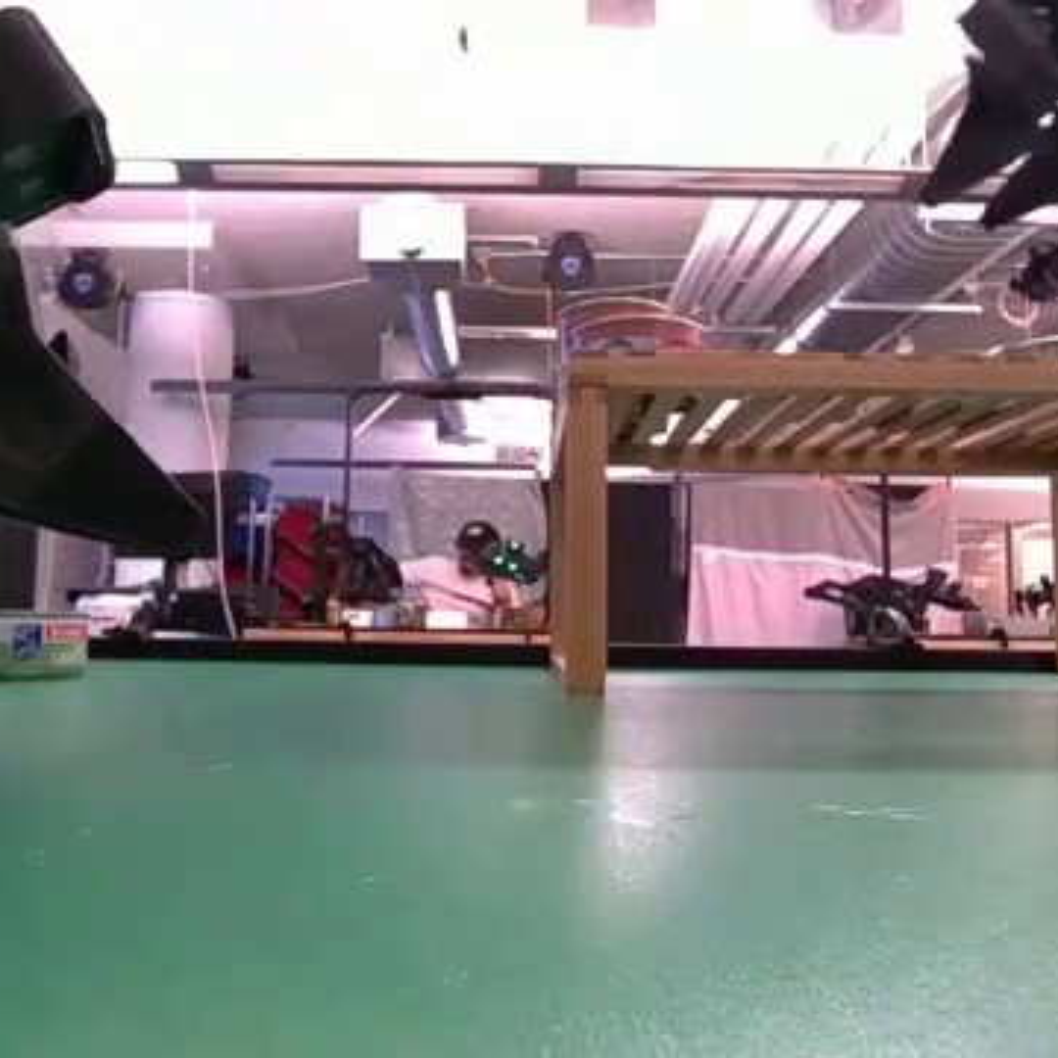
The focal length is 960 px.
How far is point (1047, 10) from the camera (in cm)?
48.9
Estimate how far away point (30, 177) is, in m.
0.258
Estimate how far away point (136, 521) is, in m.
0.231
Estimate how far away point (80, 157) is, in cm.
26.4
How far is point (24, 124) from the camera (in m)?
0.233
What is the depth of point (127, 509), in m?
0.230
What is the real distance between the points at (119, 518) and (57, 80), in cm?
11.0
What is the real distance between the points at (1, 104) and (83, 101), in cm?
1.9
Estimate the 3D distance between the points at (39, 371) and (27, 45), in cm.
8.5
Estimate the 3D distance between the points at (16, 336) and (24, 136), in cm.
6.1
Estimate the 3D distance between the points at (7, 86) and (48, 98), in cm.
0.9
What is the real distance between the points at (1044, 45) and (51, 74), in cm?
41.8
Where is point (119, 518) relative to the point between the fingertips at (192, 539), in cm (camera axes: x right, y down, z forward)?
-0.8, -0.5, -2.8
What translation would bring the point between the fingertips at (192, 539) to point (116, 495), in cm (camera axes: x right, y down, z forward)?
-0.9, -1.1, -2.9
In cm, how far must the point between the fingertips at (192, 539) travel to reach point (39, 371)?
5.9
